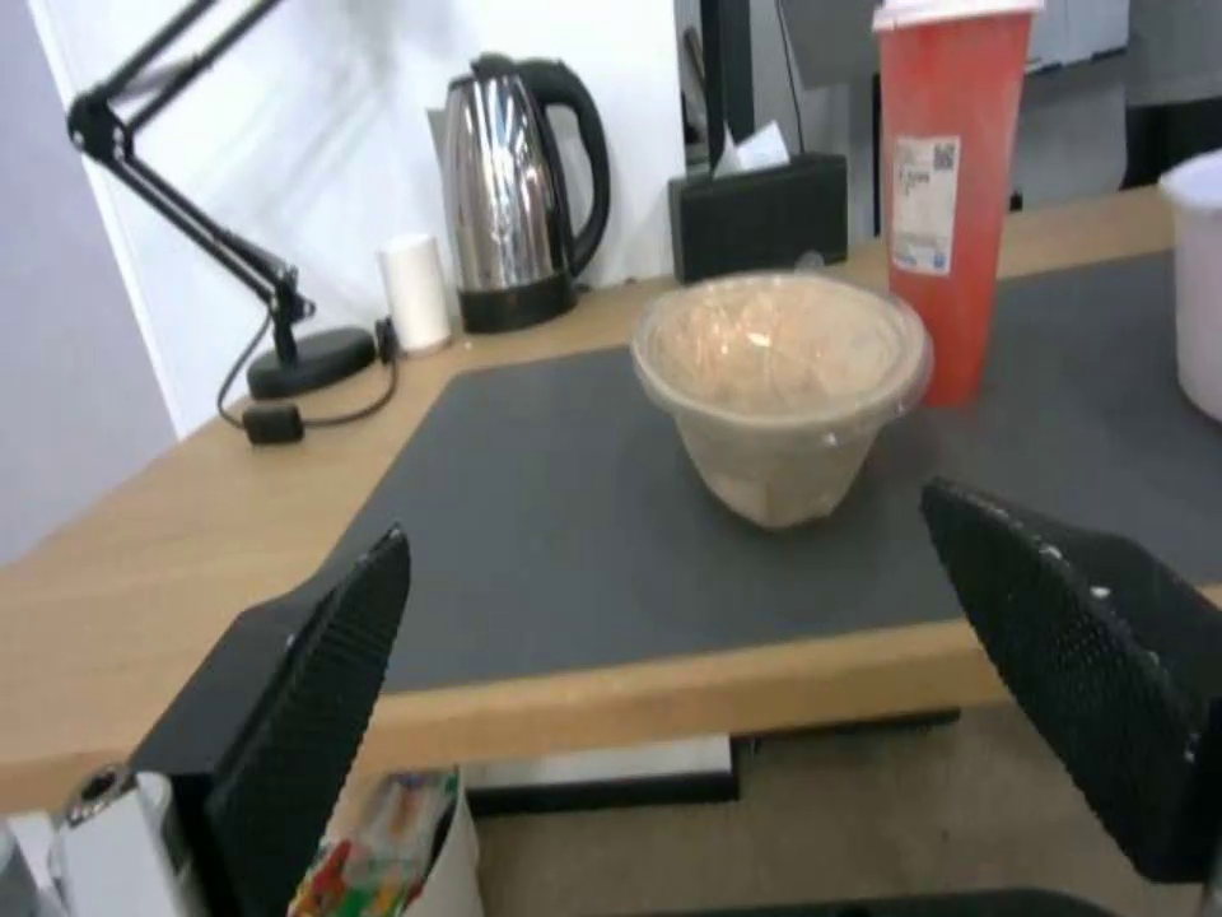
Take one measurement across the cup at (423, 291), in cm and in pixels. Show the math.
Real size ≈ 6.4 cm
Edges: (389, 299), (445, 287)
Size in pixels = √((445 − 389)² + (299 − 287)²) = 57 px
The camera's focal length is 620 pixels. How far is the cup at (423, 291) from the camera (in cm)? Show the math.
Depth = focal length × real size ÷ size in pixels = 620 × 6.4 ÷ 57 = 69.6 cm
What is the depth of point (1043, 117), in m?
2.62
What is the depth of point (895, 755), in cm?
122.3
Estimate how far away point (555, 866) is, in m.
1.15
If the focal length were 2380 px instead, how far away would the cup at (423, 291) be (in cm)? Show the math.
Depth = focal length × real size ÷ size in pixels = 2380 × 6.4 ÷ 57 = 267.2 cm
